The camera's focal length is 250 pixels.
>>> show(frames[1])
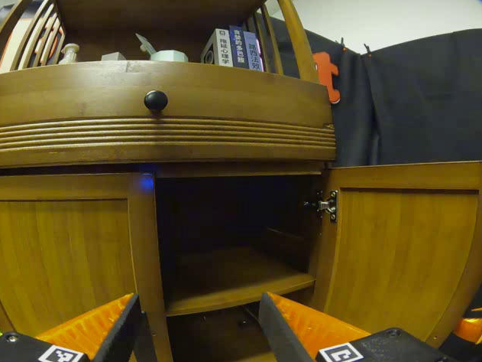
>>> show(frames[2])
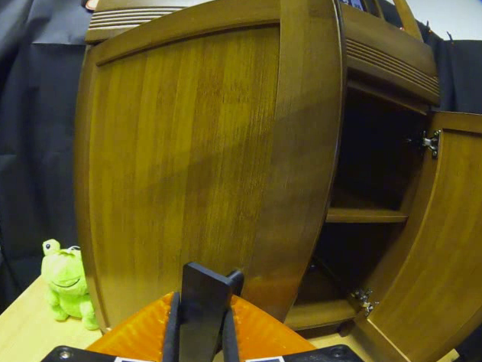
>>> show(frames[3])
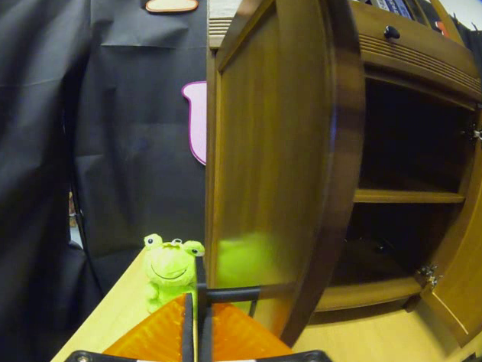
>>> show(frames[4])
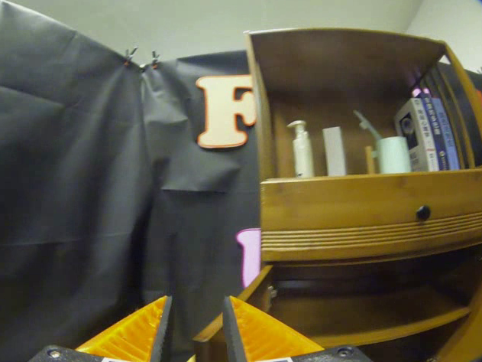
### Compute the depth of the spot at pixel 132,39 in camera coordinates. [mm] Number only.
824

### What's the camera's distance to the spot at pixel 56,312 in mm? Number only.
390

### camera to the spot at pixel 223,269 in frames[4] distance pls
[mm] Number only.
776

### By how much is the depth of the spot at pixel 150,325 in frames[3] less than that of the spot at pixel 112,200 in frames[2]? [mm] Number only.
52

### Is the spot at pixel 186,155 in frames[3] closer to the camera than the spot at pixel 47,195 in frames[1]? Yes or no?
No

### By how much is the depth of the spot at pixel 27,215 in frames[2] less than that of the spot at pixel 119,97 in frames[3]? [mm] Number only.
135

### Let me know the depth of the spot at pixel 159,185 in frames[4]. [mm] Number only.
799

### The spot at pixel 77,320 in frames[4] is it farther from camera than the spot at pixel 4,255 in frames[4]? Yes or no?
Yes

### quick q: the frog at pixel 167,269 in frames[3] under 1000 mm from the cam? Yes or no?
Yes

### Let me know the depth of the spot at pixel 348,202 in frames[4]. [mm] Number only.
185

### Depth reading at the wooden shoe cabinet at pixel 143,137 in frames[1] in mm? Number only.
247

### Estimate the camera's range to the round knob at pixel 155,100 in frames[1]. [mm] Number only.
237

